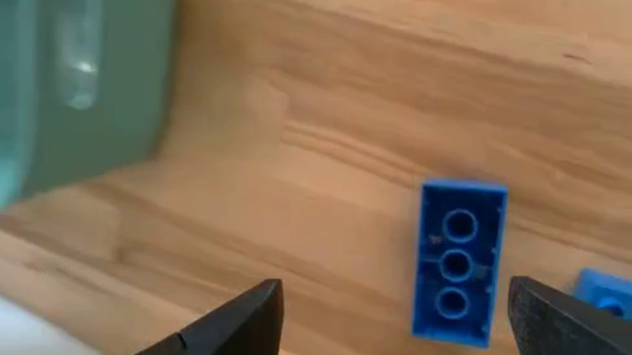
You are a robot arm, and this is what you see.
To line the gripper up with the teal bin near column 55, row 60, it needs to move 4.3 inches left.
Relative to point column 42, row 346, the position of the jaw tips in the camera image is higher.
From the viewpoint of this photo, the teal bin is 5.4 inches away.
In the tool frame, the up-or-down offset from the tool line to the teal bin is 2.3 inches up.
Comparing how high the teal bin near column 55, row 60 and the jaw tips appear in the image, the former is higher.
